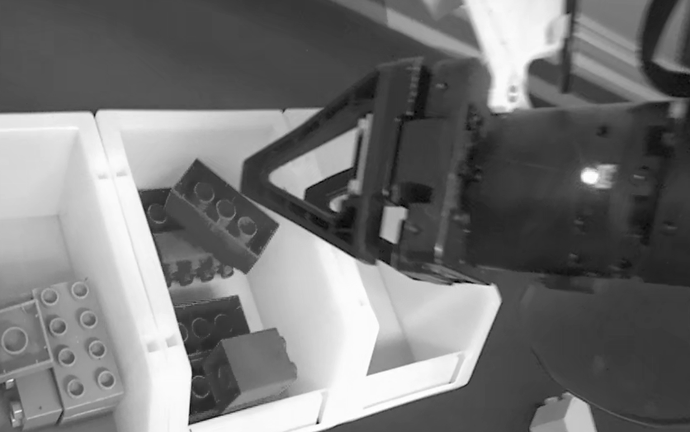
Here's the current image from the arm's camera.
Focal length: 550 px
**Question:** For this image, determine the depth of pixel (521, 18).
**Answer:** 250 mm

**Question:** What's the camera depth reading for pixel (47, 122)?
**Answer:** 275 mm

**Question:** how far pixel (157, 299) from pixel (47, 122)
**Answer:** 104 mm

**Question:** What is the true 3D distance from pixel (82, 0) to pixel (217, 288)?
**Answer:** 228 mm

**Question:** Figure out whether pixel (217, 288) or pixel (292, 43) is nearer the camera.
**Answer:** Pixel (217, 288)

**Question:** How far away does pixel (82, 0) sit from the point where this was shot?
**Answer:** 424 mm

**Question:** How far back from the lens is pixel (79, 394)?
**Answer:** 246 mm

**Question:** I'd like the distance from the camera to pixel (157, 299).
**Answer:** 260 mm

